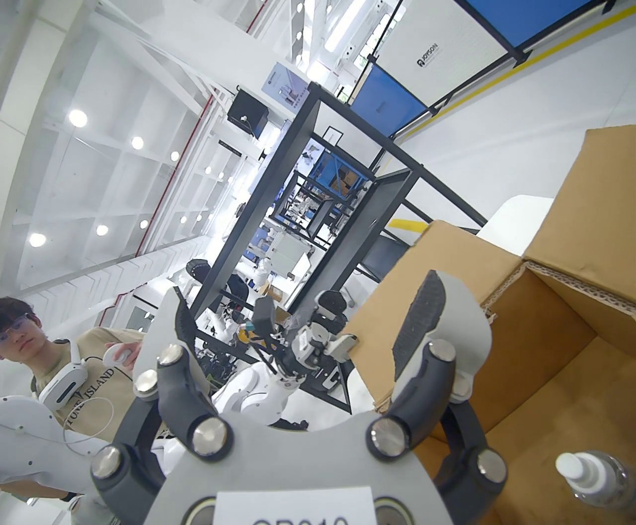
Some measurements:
In the actual world, pixel (512, 423) is how far from pixel (199, 304) (cm)? Tell me briefly.
70.6 centimetres
Say how far pixel (223, 53) is from pixel (553, 242). I need it in cm. Tell me briefly.
Close to 351.9 centimetres.
How far away from the viewer does pixel (223, 53) sit (cm)? Tell me briefly.
259.7 centimetres or so.
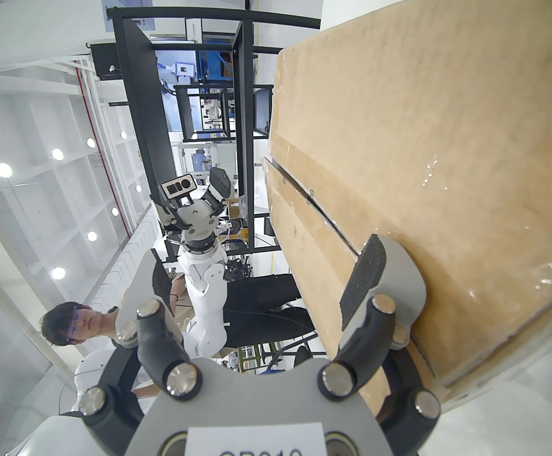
In the actual world, pixel (143, 60) is how far from pixel (410, 214) (cm)? Tell me briefly.
85.3 centimetres
Say how far the box at (409, 151) is from pixel (425, 155). I need it in cm. Tell me briefly.
Close to 0.8 centimetres.
How far away from the viewer does the box at (409, 151) sit (cm)? Tell me briefly.
8.1 centimetres or so.
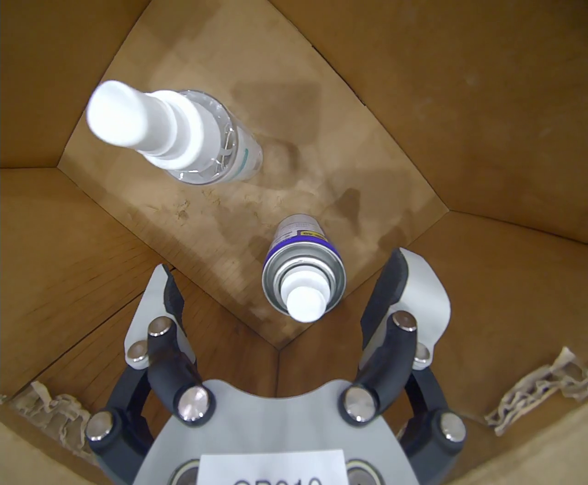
In the actual world, pixel (494, 417) is how far from pixel (296, 122) (cm)? Tell me briefly.
20.9 centimetres
Say how far pixel (331, 188) is from the aerosol can at (300, 270). I need it in cm. Tell me briefly.
Close to 10.6 centimetres.
How far away from the viewer does pixel (92, 329) sit (cm)? Tell me briefly.
13.1 centimetres or so.
